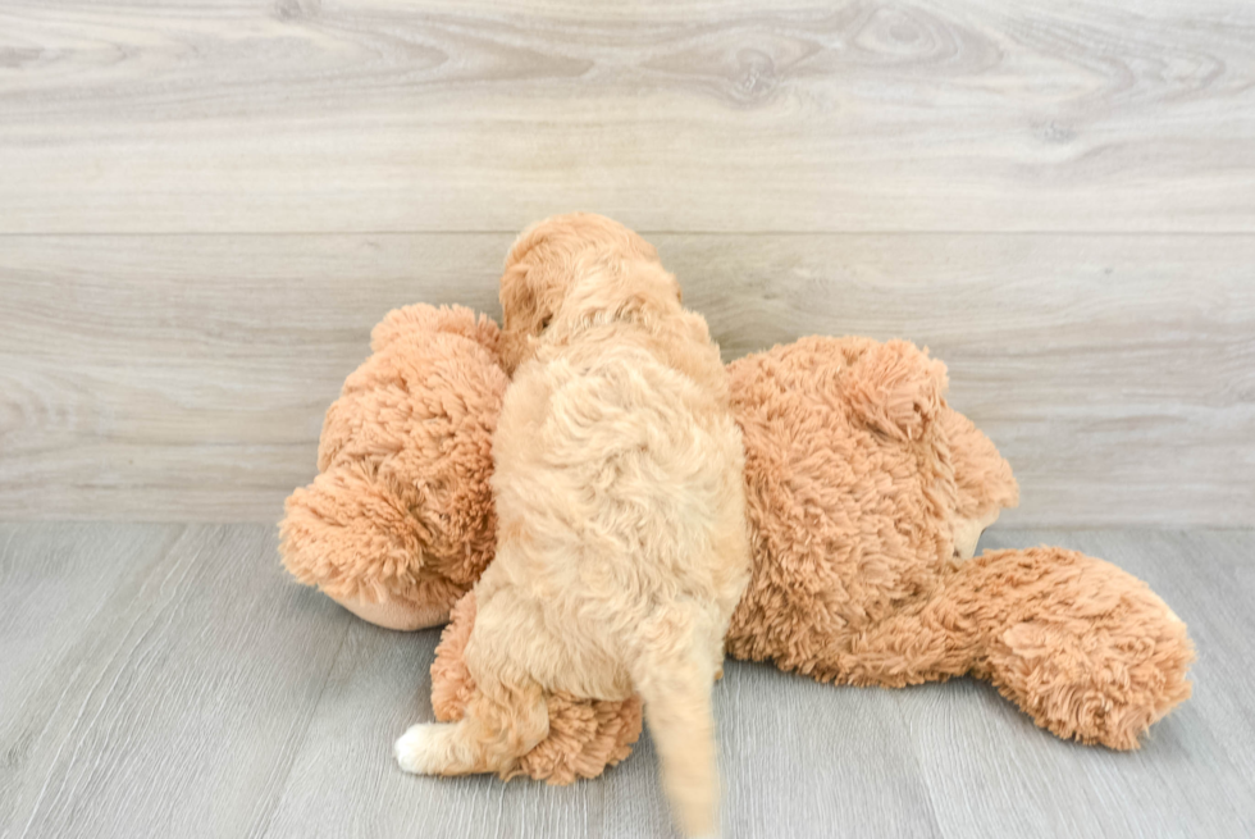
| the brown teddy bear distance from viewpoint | 21.4 inches |
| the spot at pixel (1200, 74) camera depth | 23.6 inches |
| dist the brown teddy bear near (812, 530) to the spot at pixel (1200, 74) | 13.1 inches |
